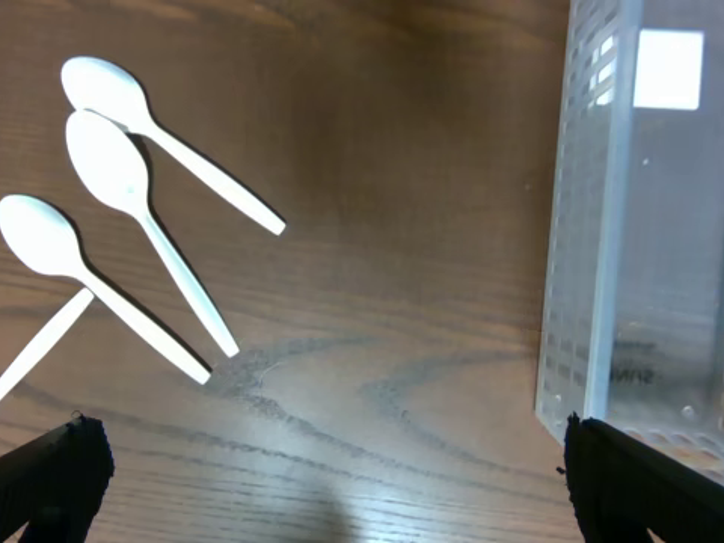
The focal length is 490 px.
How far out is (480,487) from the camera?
300 millimetres

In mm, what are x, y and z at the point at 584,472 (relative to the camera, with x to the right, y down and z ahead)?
(40, 37, 91)

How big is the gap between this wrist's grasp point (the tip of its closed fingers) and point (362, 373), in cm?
20.3

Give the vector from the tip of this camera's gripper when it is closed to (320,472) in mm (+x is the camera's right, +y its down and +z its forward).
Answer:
(-19, 88, 201)

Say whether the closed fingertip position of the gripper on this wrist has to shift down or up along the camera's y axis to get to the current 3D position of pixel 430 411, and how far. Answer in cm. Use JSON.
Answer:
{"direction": "down", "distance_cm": 5.0}

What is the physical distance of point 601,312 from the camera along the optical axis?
0.705 ft

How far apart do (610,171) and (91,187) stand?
0.28 meters

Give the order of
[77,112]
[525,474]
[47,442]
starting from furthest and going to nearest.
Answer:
[525,474] → [77,112] → [47,442]

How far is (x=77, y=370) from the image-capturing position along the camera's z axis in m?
0.29

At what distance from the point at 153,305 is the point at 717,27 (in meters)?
0.37

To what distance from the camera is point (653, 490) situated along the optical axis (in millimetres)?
72

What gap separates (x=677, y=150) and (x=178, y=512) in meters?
0.37

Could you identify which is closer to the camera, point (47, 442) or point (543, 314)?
point (47, 442)

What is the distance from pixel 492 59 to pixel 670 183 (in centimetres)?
12.8

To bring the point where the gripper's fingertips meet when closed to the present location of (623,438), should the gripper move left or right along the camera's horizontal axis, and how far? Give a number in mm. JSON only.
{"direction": "right", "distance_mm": 50}

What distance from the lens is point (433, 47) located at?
29.5 centimetres

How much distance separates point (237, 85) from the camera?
29.0 cm

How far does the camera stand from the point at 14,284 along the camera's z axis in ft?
0.94

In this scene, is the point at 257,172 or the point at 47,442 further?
the point at 257,172

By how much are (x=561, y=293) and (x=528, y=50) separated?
0.479 ft

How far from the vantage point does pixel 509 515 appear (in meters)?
0.30

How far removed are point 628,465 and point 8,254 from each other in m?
0.33

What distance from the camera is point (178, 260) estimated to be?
289 mm

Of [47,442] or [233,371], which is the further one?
[233,371]

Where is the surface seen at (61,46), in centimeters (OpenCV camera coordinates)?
(-18.4, -13.8, 28.6)

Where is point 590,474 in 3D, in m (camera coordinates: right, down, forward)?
(0.040, 0.036, 0.089)

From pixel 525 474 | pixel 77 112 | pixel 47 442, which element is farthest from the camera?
pixel 525 474
